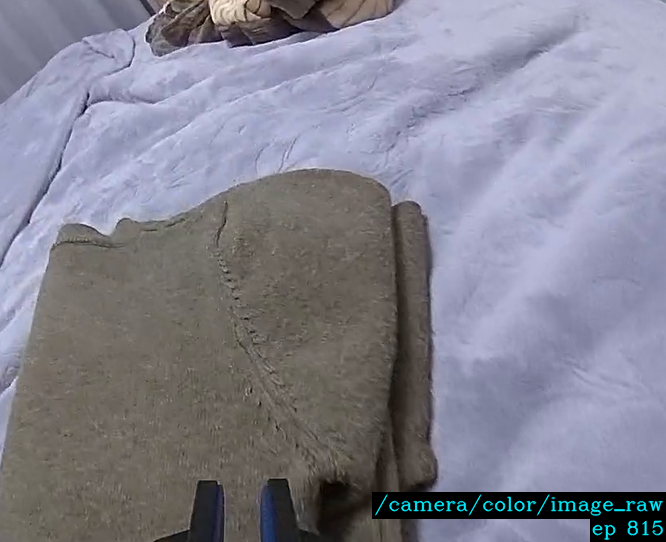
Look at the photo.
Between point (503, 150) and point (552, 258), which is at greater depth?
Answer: point (503, 150)
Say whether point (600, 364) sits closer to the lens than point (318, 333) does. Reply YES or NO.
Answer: YES
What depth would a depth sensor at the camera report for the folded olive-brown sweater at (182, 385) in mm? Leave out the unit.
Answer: 205
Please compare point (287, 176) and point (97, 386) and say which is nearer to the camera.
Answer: point (97, 386)
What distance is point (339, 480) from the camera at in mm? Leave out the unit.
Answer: 157
